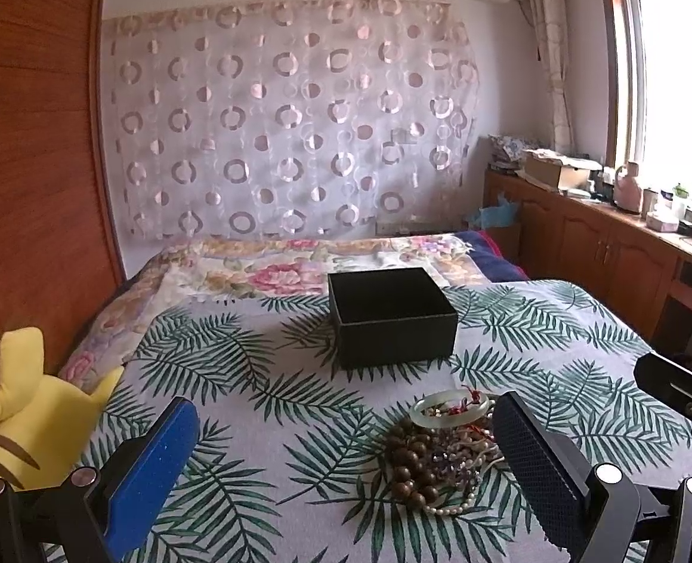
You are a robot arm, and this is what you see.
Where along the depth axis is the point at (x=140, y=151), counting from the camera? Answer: Approximately 1.87 m.
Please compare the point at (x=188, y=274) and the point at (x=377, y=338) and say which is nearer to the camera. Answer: The point at (x=377, y=338).
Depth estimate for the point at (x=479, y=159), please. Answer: Approximately 2.22 m.
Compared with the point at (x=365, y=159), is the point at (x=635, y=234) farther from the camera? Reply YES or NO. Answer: NO.
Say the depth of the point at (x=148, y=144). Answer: Approximately 1.86 m.
